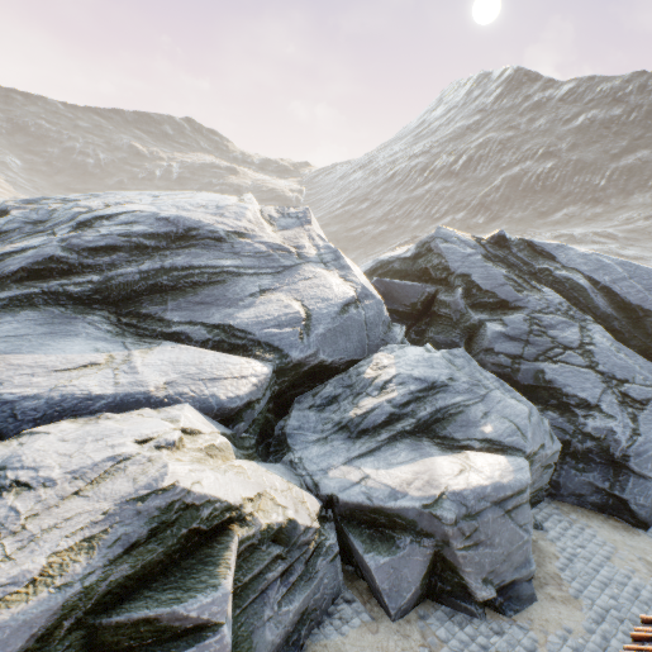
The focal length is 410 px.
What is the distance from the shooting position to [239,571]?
599cm

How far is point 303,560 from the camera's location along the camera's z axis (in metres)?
7.08

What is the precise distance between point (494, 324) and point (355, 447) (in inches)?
308

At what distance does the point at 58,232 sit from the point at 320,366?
10.1 m

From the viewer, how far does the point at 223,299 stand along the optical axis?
1244 cm

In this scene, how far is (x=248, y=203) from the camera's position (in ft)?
57.4

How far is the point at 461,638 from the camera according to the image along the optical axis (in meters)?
7.32

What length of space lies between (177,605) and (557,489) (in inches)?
441

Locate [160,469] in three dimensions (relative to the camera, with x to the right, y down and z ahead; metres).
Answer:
(-2.21, 1.91, 5.42)

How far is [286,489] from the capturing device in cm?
789

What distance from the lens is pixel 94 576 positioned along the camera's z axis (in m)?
4.38

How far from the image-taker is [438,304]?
16.9 meters

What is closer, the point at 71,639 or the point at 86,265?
the point at 71,639

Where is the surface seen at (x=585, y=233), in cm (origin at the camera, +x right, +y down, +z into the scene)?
(3445, -1226, 5339)

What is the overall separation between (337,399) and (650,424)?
9.03 m

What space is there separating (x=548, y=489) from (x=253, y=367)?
9.37 meters

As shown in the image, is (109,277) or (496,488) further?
(109,277)

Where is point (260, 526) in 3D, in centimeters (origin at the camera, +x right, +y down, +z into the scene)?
(-101, 307, 623)

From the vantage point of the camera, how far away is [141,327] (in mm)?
11489

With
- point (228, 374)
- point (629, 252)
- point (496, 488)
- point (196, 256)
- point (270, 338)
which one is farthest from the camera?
point (629, 252)

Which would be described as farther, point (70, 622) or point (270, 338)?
point (270, 338)

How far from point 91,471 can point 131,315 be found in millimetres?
7071

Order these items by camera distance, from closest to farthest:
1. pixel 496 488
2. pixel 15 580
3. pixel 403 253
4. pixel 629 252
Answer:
pixel 15 580, pixel 496 488, pixel 403 253, pixel 629 252
